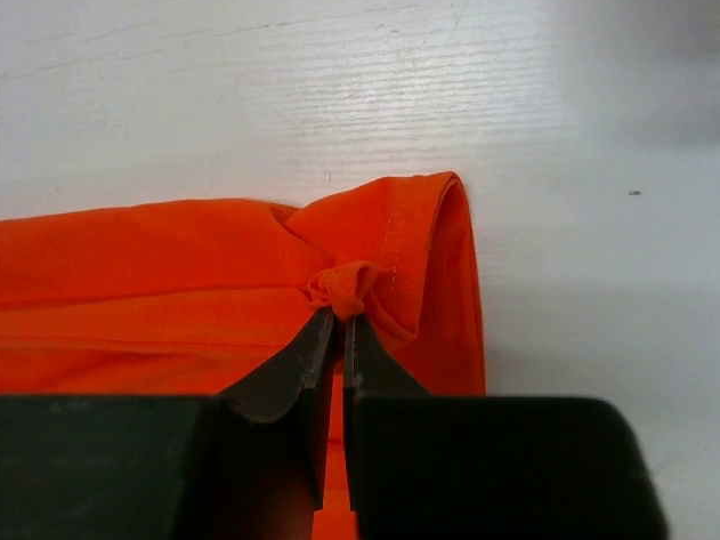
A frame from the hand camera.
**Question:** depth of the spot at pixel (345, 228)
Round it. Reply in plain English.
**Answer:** It's 19 cm away.

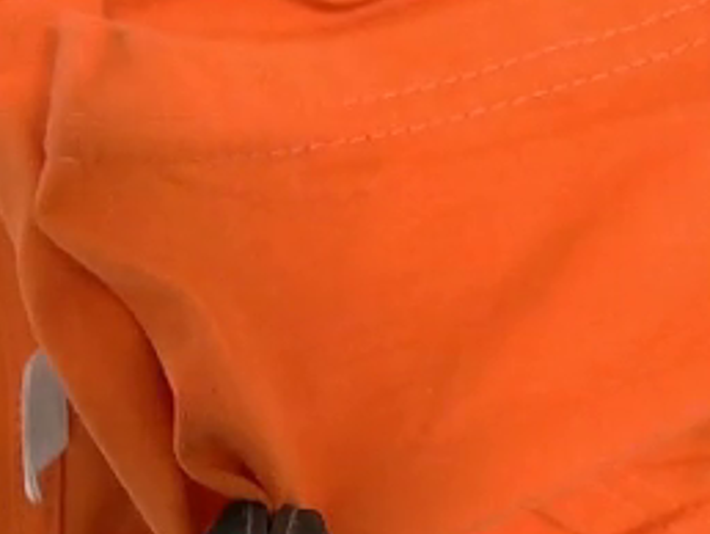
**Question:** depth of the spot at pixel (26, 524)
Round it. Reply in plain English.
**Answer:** It's 22 cm away.

